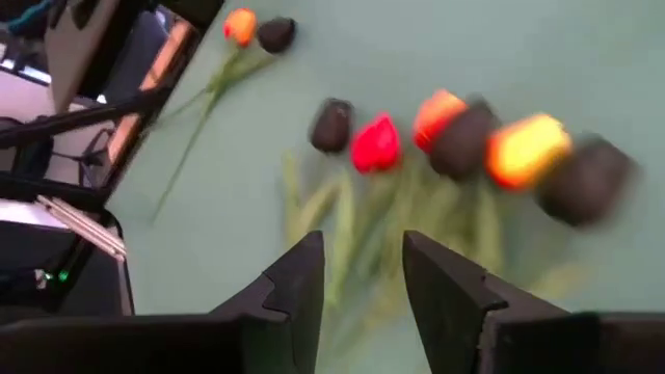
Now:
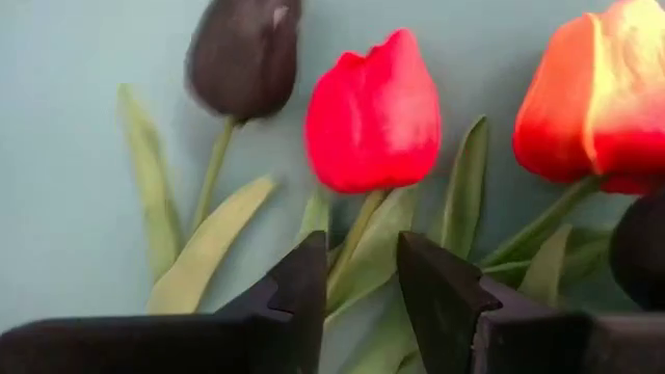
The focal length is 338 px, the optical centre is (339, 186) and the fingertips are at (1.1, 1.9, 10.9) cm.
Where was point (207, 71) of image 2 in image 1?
[317, 135]
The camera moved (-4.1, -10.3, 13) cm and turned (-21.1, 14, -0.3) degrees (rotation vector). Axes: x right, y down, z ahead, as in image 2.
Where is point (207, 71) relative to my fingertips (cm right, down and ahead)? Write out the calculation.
Match in image 1: (317, 135)
Lens distortion: small
Without the rotation = (317, 135) rotated by (21.1, -14, 0.3) degrees = (221, -15)
Shift in y = -15 - 71 = -86 px
Pixels from centre = -15 - 186 = -201 px
Depth = (focal length * move down - pixels from centre * move ahead) / shift = (338 * (-10.3) - (-201) * 13) / (-86) = (-3481.4 - (-2613)) / (-86) = -868.4 / (-86) = 10.1 cm
Right of the camera = (x - centre x) * depth / focal length = (207 - 339) * 10.1 / 338 = -3.9 cm
Down from the camera = (y - centre y) * depth / focal length = (71 - 186) * 10.1 / 338 = -3.4 cm
Offset = (right, down, depth) - fingertips = (-3.9, -3.4, 10.1) - (1.1, 1.9, 10.9) = (-5.0, -5.3, -0.8) cm
Would the fingertips close on that exact spot? no
